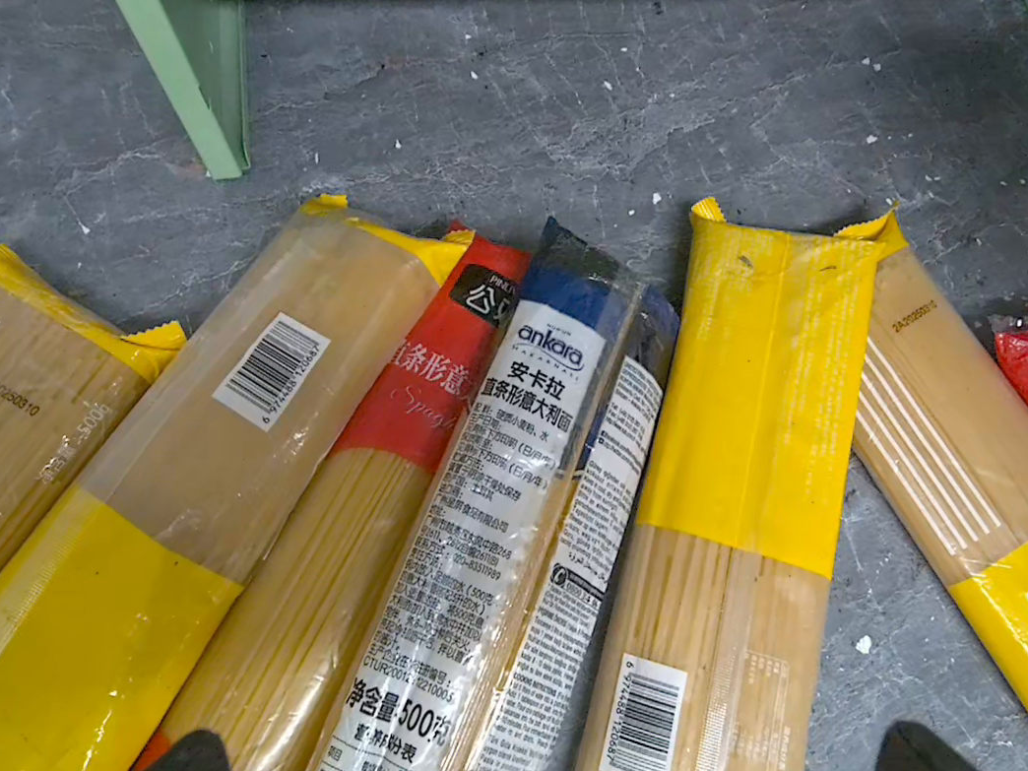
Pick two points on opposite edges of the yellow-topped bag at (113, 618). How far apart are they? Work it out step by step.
Physical size ~ 6.7 cm
Endpoints: (25, 546), (184, 677)
Size in pixels = sqrt((184 - 25)**2 + (677 - 546)**2) = 206 px
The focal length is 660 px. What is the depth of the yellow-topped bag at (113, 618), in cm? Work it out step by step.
Depth = focal length * physical size / size in pixels = 660 * 6.7 / 206 = 21.5 cm
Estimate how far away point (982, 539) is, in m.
0.284
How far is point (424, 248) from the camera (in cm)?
26.3
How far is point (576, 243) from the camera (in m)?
0.276
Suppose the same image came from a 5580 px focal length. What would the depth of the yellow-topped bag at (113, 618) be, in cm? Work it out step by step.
Depth = focal length * physical size / size in pixels = 5580 * 6.7 / 206 = 181.5 cm
